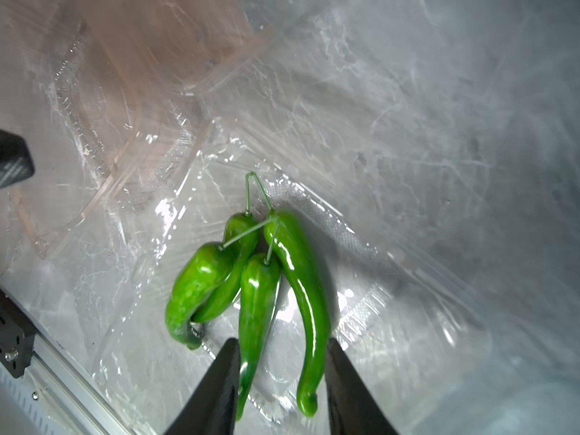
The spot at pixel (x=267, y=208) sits 16 centimeters from the camera.
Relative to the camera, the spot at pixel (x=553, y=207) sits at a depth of 11 centimeters.
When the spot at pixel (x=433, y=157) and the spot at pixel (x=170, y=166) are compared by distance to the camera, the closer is the spot at pixel (x=433, y=157).
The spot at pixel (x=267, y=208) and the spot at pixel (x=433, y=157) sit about 10 centimeters from each other.
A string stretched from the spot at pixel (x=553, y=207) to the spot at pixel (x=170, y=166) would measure 22 centimeters.
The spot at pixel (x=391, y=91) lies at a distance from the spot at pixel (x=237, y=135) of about 9 centimeters.
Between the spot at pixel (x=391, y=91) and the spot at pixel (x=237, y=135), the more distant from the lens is the spot at pixel (x=237, y=135).
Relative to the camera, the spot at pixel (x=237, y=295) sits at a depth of 17 centimeters.
